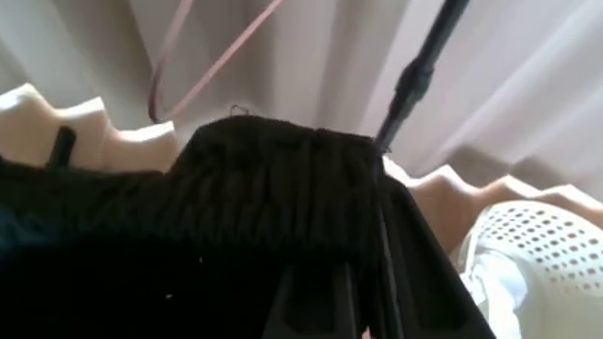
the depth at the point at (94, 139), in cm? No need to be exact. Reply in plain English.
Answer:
Measured from the camera, the point at (94, 139) is 134 cm away.
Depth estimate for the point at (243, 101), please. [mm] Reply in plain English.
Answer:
The z-distance from the camera to the point at (243, 101) is 1124 mm.
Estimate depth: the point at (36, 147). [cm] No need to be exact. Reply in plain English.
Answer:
The estimated depth of the point at (36, 147) from the camera is 132 cm.
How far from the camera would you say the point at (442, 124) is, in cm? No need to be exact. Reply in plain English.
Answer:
Relative to the camera, the point at (442, 124) sits at a depth of 108 cm.
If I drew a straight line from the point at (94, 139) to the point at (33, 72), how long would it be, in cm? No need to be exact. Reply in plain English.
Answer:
The distance of the point at (94, 139) from the point at (33, 72) is about 26 cm.
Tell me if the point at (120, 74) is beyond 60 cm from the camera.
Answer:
Yes.
